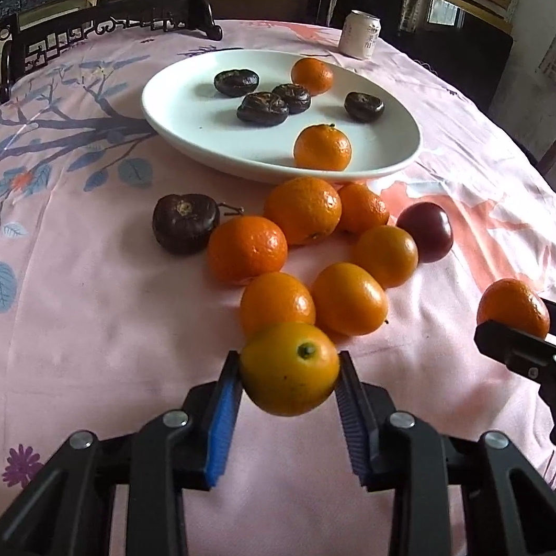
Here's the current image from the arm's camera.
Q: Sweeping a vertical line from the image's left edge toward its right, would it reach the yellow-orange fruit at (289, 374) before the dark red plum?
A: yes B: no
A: A
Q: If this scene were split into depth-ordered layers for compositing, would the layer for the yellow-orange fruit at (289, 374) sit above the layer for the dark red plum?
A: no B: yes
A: B
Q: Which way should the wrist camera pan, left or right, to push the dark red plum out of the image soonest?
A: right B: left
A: B
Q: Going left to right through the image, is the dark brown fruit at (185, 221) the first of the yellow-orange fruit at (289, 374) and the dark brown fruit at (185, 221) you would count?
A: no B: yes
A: B
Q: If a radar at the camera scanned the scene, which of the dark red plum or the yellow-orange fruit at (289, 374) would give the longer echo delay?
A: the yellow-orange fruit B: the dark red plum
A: B
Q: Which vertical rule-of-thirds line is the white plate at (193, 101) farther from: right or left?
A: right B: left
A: A
